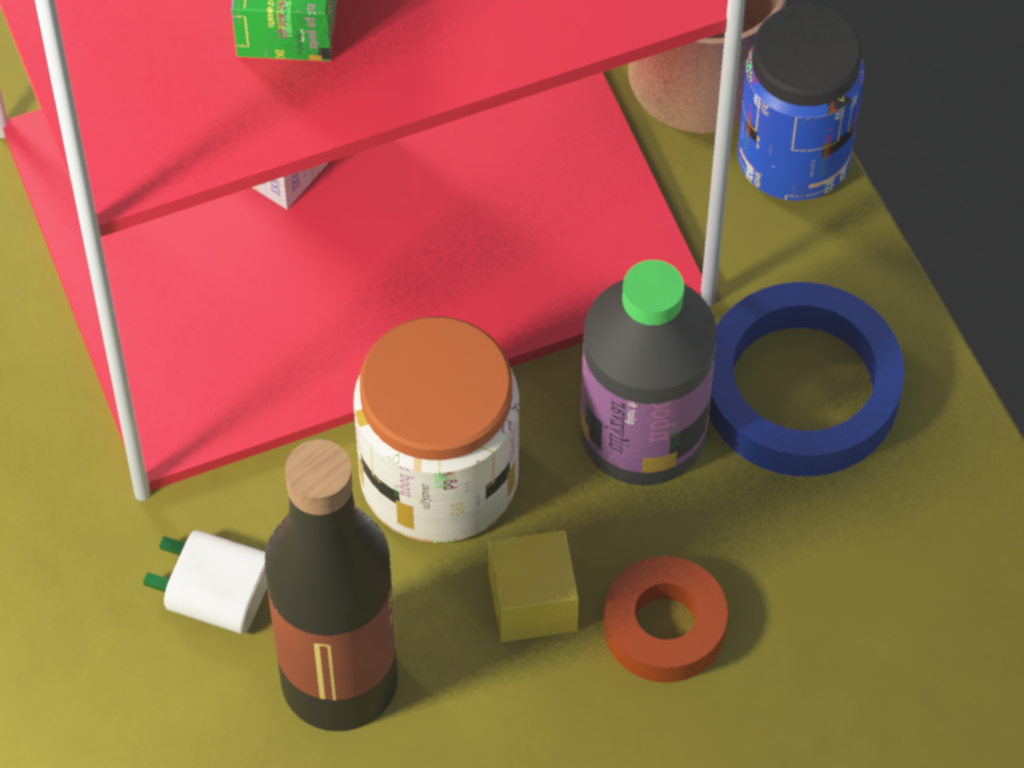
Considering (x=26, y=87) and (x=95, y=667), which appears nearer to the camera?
(x=95, y=667)

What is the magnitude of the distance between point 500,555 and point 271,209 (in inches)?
10.19

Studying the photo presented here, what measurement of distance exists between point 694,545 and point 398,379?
18.9 cm

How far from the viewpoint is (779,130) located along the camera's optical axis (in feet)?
6.221

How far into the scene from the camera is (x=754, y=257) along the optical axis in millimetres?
1941

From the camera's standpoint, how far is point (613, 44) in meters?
1.686

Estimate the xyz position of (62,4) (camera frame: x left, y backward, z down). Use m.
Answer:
(0.214, -1.697, -0.181)

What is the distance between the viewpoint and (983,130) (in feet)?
10.112

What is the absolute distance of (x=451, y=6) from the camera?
1.697 meters

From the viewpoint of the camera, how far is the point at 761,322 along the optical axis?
1902mm

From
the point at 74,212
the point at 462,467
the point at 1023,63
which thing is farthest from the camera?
the point at 1023,63

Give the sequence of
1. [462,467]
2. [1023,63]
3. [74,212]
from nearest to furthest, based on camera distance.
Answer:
[462,467] < [74,212] < [1023,63]

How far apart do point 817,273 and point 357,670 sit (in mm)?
367

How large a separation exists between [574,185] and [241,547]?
0.286 meters

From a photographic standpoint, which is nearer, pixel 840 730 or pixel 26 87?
pixel 840 730

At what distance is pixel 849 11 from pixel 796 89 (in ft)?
4.257

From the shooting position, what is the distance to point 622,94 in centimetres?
199.3

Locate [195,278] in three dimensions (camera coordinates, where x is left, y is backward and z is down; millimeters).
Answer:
(171, -1922, -57)

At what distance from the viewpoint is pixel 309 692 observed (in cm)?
176.9

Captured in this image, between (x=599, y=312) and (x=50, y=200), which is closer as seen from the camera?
(x=599, y=312)

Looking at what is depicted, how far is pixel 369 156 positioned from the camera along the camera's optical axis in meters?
1.960

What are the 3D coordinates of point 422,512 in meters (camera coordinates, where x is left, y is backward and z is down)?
(0.046, -1.822, 0.066)

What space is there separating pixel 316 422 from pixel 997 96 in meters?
1.355
